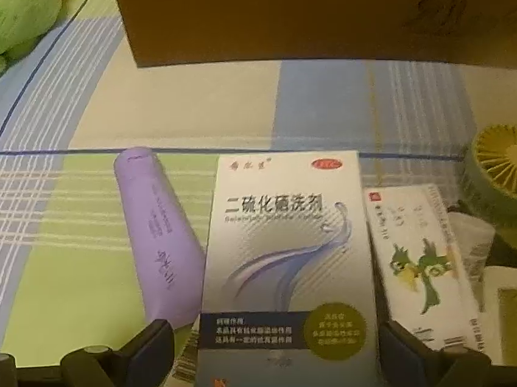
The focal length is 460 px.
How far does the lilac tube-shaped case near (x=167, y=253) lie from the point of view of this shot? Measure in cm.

It's 24 cm away.

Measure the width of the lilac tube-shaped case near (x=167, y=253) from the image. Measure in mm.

The lilac tube-shaped case near (x=167, y=253): about 36 mm.

